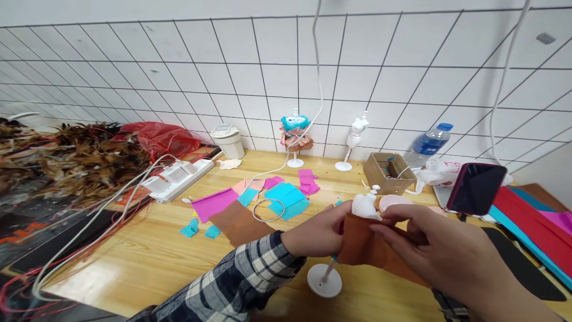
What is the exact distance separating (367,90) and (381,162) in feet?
1.023

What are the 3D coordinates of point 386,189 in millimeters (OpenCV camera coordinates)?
(282, 105, 401)

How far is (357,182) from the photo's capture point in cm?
49.3

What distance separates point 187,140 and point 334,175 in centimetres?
61.1

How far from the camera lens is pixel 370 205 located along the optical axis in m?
0.182

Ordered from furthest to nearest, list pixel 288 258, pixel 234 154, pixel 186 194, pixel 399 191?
1. pixel 234 154
2. pixel 186 194
3. pixel 399 191
4. pixel 288 258

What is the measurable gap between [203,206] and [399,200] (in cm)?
54.0

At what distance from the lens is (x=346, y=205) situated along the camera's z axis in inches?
8.63

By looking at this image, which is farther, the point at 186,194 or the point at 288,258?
the point at 186,194

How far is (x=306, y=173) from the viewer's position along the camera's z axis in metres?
0.546

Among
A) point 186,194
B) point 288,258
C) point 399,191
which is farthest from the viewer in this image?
point 186,194

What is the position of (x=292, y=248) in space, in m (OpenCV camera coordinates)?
(0.008, 0.142, 0.188)

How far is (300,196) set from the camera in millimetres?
457

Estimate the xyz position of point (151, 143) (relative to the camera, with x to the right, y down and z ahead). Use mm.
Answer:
(-460, -81, 593)

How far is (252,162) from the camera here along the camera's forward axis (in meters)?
0.617

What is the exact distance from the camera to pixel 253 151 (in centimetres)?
67.9

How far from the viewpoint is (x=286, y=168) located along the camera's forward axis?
575 millimetres

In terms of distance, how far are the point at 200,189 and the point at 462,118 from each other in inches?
31.41

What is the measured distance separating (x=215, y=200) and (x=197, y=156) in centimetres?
29.9

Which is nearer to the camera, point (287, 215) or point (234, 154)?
point (287, 215)

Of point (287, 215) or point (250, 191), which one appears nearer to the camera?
point (287, 215)

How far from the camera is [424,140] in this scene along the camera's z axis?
1.346 feet

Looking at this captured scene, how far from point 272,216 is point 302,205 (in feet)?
0.293
